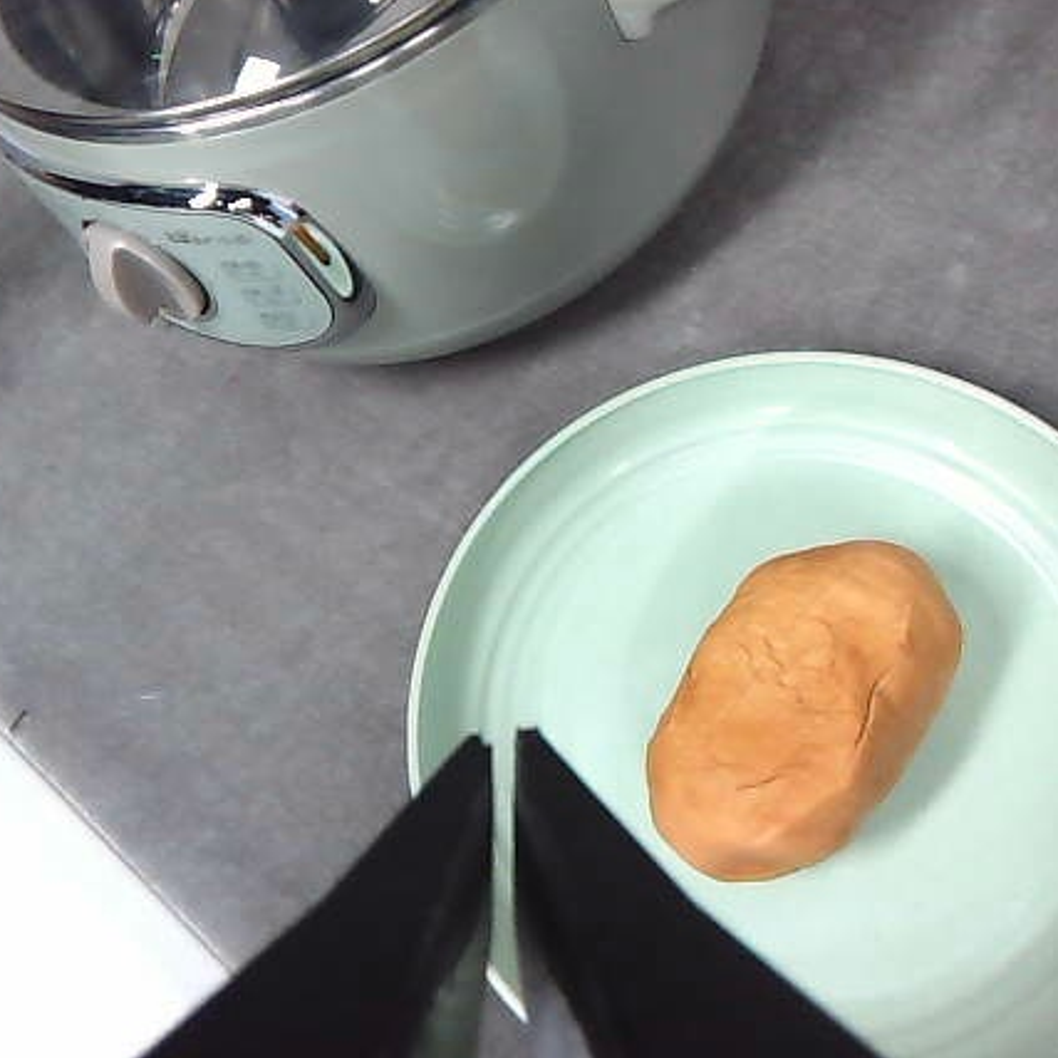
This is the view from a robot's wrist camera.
The actual length of the orange-brown potato is close to 88 mm.
The orange-brown potato is roughly 53 mm across.
Straight-line distance, the steamer at (358, 135) to the orange-brown potato at (801, 704): 171 mm.
